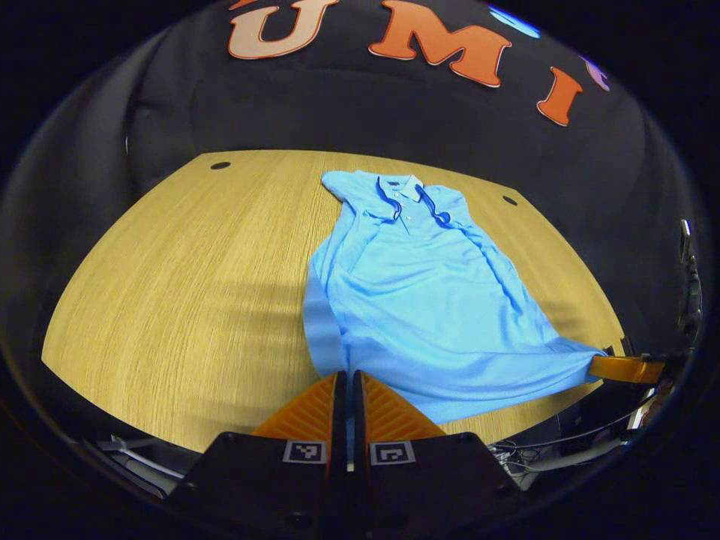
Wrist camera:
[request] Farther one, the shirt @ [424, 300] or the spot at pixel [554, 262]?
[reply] The spot at pixel [554, 262] is farther.
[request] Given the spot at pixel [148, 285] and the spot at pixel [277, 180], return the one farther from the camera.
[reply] The spot at pixel [277, 180] is further.
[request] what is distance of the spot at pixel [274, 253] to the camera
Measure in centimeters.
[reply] Depth: 31.1 centimetres.
